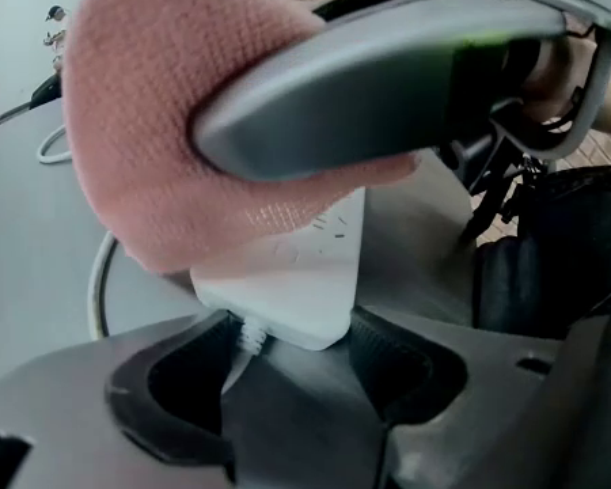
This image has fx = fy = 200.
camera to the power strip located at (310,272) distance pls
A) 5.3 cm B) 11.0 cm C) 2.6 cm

B

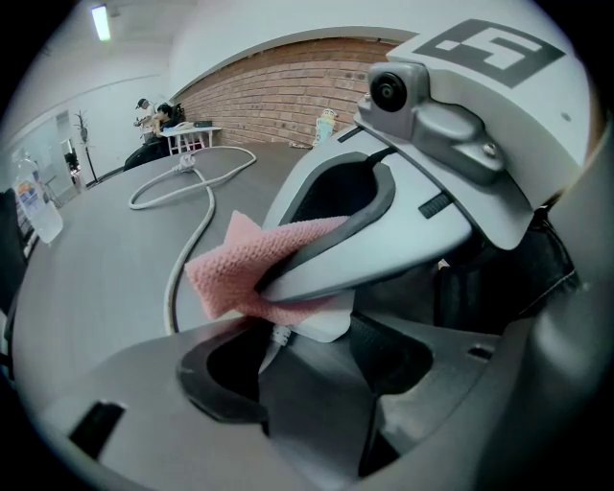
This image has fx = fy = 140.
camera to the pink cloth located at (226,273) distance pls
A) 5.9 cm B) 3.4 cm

A

